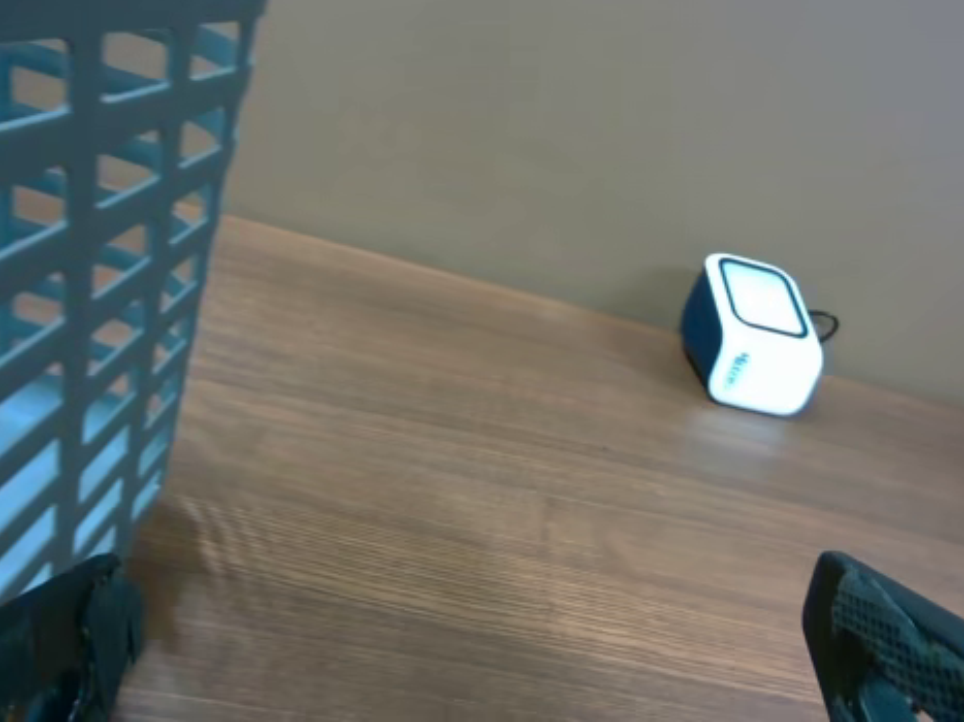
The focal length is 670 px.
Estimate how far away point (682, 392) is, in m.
0.541
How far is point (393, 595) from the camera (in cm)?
30.3
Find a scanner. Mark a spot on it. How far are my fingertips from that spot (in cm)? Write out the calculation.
Where the fingertips would meet: pixel (465, 588), depth ≈ 9.5 cm
Scanner: pixel (760, 335), depth ≈ 52.7 cm
Ahead = object depth − fingertip depth = 52.7 − 9.5 = 43.2 cm
Right of the fingertips ≈ 22.9 cm
Down from the fingertips ≈ -4.7 cm
Straight-line distance = √(ahead² + right² + down²) = √(43.2² + 22.9² + (-4.7)²) = 49.1 cm
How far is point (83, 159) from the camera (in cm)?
13.2
